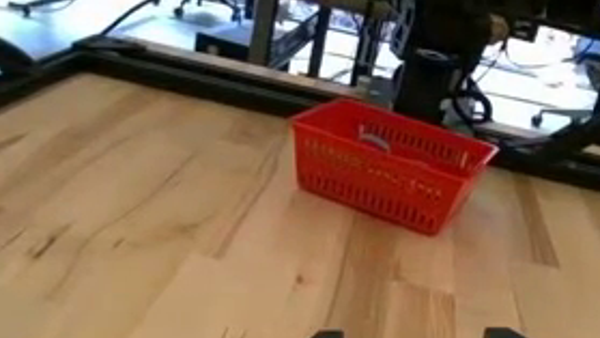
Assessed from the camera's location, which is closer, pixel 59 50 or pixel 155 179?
pixel 155 179

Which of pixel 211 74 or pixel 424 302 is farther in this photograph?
pixel 211 74

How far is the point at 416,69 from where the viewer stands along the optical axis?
694 millimetres

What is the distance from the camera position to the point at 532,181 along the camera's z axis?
69.8 centimetres

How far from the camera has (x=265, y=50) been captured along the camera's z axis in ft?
6.765

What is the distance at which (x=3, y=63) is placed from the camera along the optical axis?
0.667 m

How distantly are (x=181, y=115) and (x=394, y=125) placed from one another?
212 mm

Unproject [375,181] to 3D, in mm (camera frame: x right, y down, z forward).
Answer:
(59, 11, 543)

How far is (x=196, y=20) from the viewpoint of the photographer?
3.671m

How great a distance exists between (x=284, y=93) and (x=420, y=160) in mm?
222

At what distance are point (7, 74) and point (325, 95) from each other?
0.321m

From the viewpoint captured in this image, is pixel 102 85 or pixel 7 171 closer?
pixel 7 171

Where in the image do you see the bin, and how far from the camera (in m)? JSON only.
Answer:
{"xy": [392, 169], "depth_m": 0.531}

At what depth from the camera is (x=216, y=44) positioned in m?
2.801

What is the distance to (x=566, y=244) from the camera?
56.7 cm

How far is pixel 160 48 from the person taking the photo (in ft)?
2.854

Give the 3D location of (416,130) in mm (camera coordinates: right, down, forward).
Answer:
(104, -34, 623)

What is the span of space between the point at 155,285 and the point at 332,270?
118 millimetres
